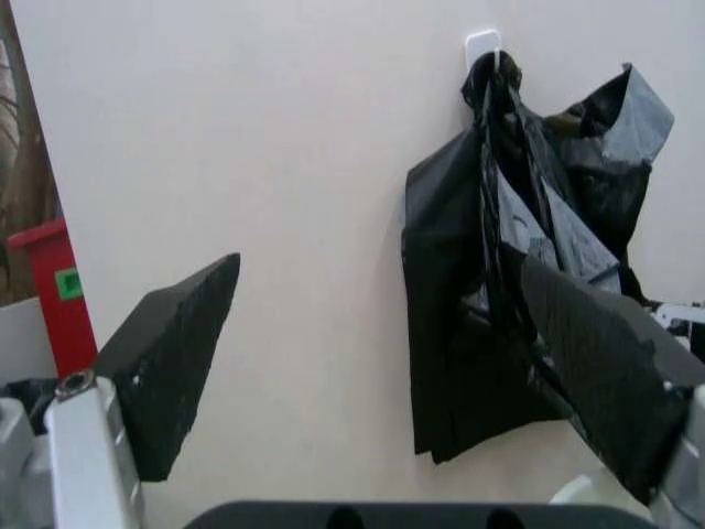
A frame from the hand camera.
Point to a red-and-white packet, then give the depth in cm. I don't see any red-and-white packet in this image.
